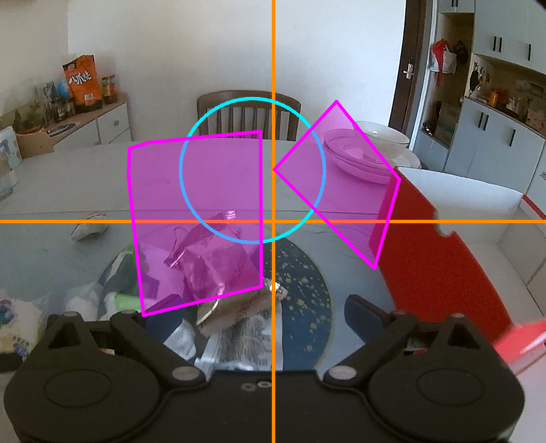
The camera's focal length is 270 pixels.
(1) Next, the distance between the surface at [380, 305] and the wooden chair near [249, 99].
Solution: Roughly 105.0 centimetres.
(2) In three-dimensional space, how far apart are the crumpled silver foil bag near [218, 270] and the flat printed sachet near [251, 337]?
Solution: Roughly 5.9 centimetres.
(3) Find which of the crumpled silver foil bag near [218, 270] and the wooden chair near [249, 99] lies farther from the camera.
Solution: The wooden chair.
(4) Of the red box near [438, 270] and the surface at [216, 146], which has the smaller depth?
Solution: The red box near [438, 270].
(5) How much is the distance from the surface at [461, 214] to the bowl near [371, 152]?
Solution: Roughly 21.1 centimetres.
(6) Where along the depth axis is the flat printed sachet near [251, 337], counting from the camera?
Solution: Roughly 19.2 centimetres.
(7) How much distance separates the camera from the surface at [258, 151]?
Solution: Roughly 54.5 centimetres.
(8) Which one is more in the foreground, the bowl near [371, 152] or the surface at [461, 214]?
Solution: The surface at [461, 214].
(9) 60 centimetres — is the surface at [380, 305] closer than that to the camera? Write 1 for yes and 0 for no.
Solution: 1
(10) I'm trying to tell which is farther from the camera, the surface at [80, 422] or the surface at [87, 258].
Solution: The surface at [87, 258].
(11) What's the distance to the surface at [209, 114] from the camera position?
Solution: Roughly 112.3 centimetres.
